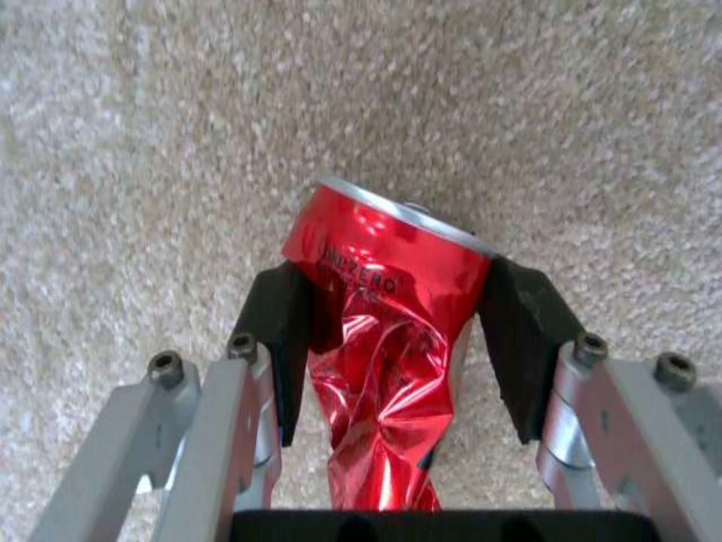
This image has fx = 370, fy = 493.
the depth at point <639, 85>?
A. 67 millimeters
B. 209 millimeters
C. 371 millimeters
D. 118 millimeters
D. 118 millimeters
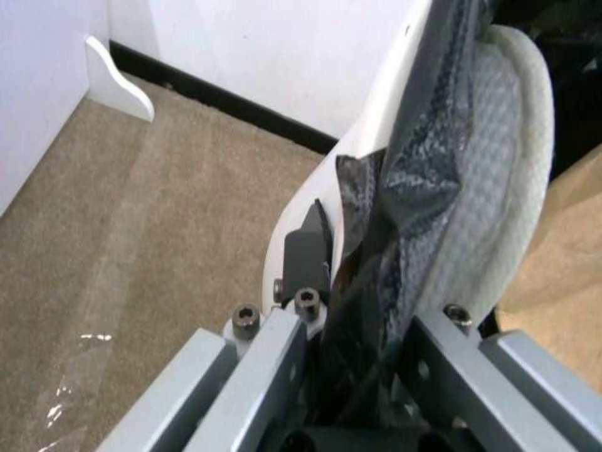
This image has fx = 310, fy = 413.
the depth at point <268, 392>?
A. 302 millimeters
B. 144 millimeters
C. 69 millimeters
C. 69 millimeters
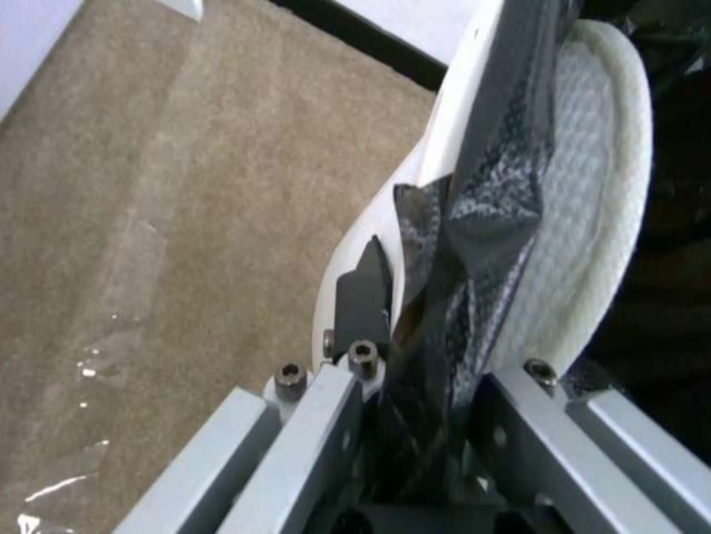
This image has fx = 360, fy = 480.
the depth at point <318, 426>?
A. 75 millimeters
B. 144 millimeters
A. 75 millimeters
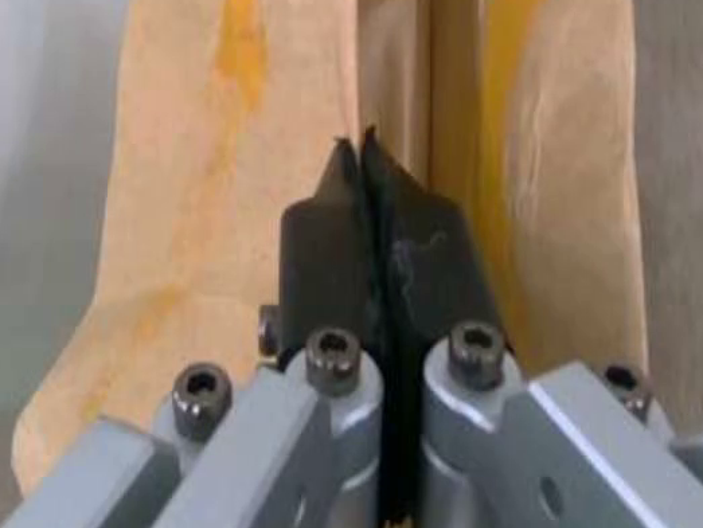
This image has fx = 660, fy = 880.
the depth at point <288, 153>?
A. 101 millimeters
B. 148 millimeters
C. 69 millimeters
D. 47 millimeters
B. 148 millimeters
